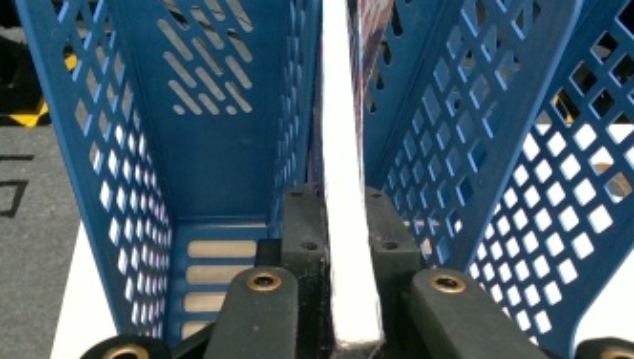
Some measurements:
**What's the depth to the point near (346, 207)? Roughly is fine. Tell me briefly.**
The scene depth at the point near (346, 207) is 8cm.

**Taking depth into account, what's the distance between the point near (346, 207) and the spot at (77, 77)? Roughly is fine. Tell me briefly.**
The point near (346, 207) and the spot at (77, 77) are 12cm apart.

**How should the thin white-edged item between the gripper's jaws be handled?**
Grip it gently and keep it upright.

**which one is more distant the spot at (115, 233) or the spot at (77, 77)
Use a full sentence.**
Between the spot at (115, 233) and the spot at (77, 77), the more distant from the lens is the spot at (115, 233).

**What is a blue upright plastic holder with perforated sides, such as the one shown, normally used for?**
It is normally used for storing and organising items such as documents or magazines.

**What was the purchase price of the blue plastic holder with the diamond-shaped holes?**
The photo cannot show its price.

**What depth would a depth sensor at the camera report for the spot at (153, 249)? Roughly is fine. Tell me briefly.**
The spot at (153, 249) is at a depth of 26cm.

